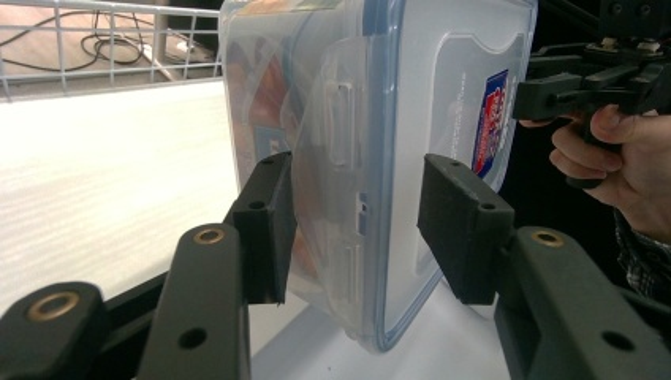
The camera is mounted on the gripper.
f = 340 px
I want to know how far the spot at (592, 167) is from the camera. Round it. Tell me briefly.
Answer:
Depth: 0.28 meters.
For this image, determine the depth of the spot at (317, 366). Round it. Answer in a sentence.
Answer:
I'd say 0.34 meters.
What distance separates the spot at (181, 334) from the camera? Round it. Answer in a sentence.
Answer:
It's 0.05 meters away.
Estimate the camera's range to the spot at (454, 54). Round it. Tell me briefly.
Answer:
About 0.15 meters from the camera.
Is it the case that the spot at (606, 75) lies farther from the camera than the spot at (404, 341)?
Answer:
no
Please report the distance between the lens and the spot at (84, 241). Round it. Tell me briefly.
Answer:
0.33 meters, roughly.
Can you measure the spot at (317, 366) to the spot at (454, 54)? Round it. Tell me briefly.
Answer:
Just about 0.31 meters.
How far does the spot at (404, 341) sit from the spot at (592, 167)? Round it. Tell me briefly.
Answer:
Roughly 0.27 meters.
